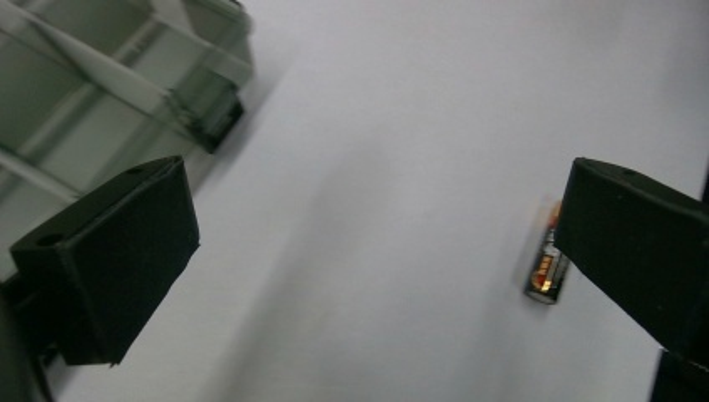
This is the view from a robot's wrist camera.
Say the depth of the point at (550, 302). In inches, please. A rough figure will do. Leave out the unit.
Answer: 6
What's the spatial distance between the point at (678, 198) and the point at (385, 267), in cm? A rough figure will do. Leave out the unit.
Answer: 11
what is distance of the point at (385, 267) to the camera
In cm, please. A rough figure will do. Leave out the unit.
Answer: 16
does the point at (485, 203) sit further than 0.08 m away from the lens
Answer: Yes
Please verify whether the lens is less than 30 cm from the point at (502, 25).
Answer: Yes
